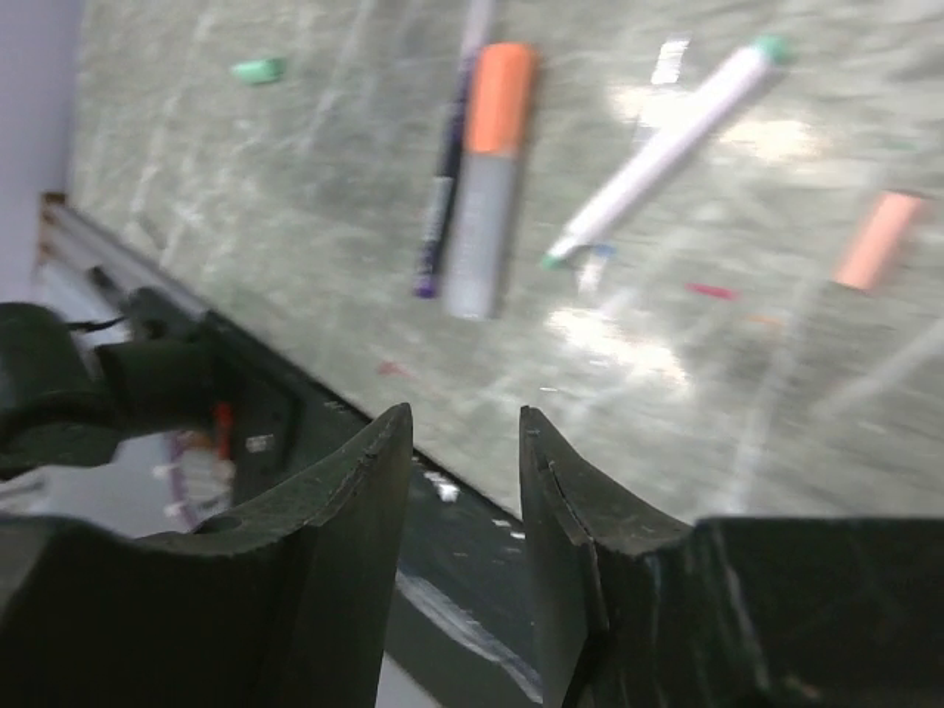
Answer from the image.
To put the orange cap at (506,67) on the opposite side of the teal-green cap at (772,44) in the camera's view, should it be moved right or left?
Right

If the teal-green cap at (772,44) started tipping sideways toward the orange cap at (506,67), which side of the teal-green cap at (772,44), left or right as the camera sees it, would need a brace?
Left

